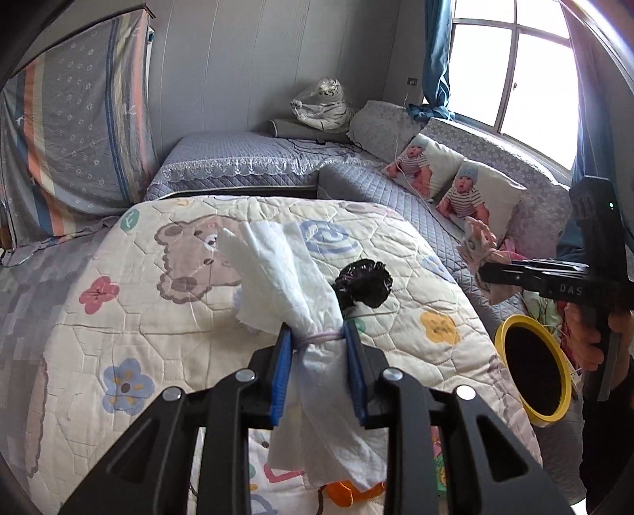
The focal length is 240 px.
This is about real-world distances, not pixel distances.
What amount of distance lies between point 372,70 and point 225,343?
106.34 inches

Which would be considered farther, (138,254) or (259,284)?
(138,254)

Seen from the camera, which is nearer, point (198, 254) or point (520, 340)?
point (198, 254)

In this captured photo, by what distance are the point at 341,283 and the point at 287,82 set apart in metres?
2.207

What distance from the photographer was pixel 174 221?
0.436m

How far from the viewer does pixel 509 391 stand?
0.235m

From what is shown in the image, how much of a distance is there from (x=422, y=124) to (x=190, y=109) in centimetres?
187.5

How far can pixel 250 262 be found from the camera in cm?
12.8

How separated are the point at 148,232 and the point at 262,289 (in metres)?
0.424

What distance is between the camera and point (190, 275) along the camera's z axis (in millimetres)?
338

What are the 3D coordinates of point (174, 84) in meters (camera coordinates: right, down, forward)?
(-1.189, -1.542, 1.319)

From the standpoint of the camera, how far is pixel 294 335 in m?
0.116

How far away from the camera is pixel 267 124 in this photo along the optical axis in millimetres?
1907

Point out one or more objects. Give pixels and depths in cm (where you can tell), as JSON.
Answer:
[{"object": "yellow-rimmed bin", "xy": [531, 369]}, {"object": "draped striped sheet", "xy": [79, 131]}, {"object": "plush tiger", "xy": [321, 105], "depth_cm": 174.9}, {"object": "cartoon quilt", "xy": [139, 317], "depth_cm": 26.3}, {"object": "grey bed", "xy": [238, 159], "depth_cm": 118.7}]

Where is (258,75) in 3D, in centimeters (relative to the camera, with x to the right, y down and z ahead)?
(-51.0, -168.0, 156.1)

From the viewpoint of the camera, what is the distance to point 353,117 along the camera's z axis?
6.329 feet

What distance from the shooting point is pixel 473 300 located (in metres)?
0.616

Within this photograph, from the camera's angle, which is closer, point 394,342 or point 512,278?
point 512,278
